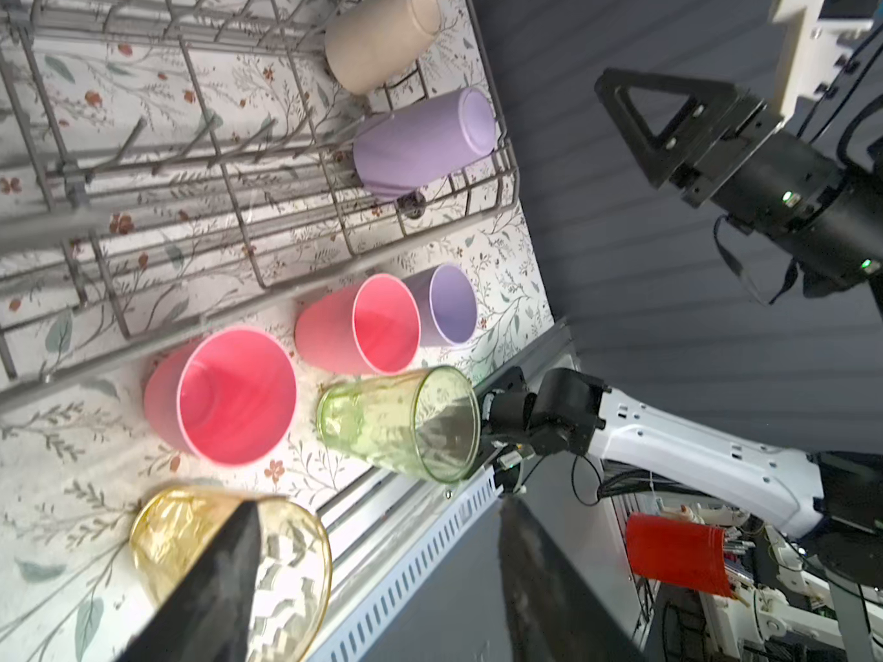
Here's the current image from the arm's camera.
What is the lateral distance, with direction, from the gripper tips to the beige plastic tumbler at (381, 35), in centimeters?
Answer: right: 0.7
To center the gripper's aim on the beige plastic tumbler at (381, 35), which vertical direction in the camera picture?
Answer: up
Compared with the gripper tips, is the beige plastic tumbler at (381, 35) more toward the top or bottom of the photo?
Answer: top
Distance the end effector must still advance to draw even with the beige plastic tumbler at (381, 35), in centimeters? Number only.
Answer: 40.6
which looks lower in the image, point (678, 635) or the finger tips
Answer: point (678, 635)
